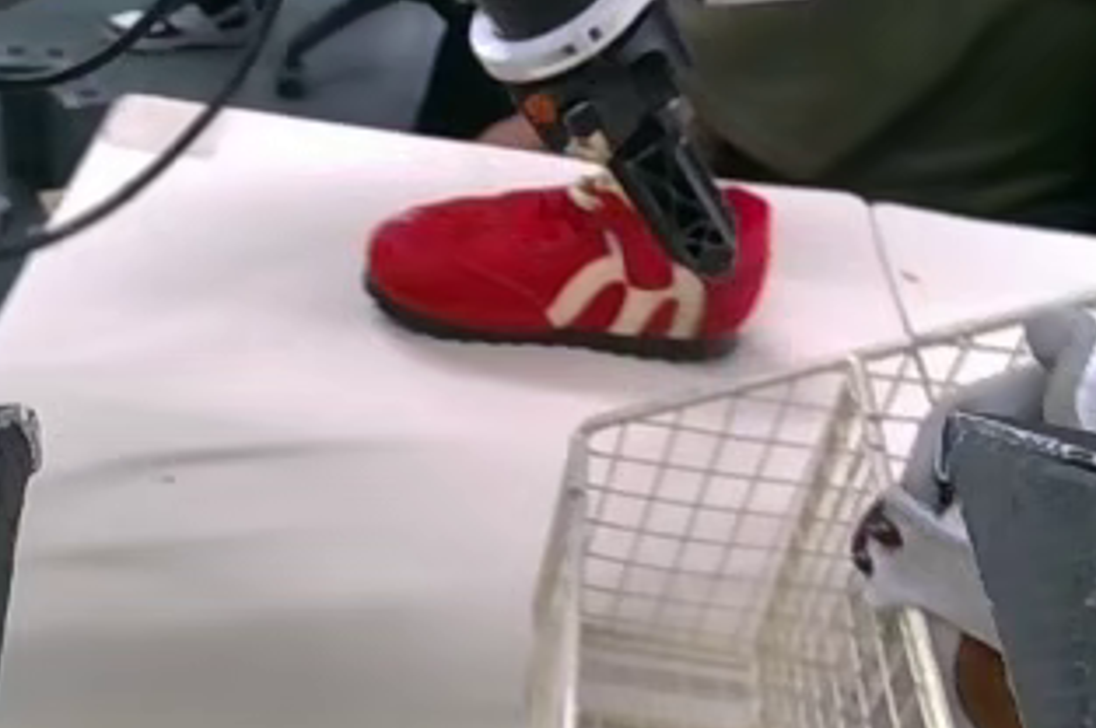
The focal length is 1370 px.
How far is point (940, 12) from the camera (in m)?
0.821
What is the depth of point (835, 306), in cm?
60.1
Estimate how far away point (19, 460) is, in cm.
9.9
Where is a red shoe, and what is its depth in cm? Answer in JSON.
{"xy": [551, 264], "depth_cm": 53.7}
